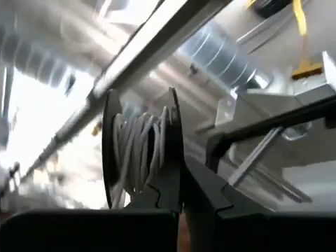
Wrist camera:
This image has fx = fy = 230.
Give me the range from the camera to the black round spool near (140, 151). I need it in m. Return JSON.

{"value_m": 0.110}

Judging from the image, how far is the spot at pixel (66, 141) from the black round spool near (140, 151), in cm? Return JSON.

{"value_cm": 293.3}

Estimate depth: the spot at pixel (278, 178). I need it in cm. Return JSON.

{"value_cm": 313.1}

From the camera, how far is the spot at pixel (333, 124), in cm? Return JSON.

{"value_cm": 48.9}

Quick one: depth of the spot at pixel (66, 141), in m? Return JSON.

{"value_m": 2.760}

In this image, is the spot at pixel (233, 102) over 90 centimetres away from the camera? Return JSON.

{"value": true}

